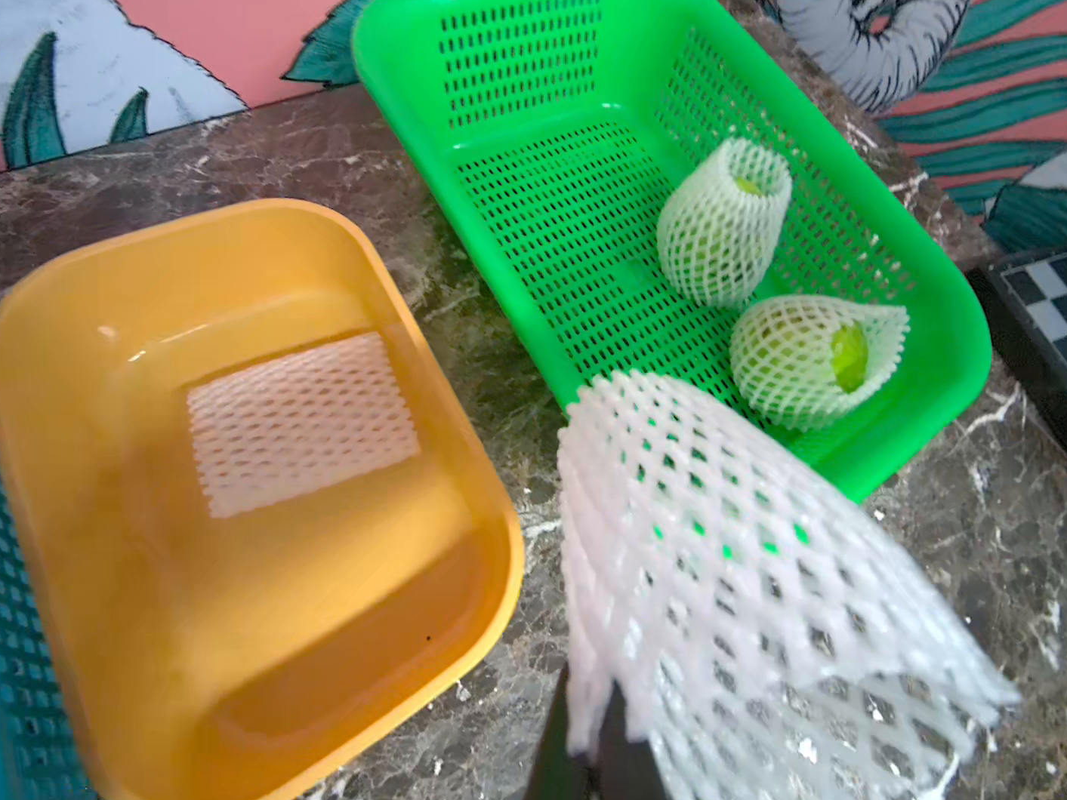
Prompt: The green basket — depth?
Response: Roughly 15.8 inches from the viewpoint.

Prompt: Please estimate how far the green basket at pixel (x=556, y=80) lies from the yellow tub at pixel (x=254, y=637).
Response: That's roughly 15.7 inches.

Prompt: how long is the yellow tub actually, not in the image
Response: Around 9.6 inches, longest side.

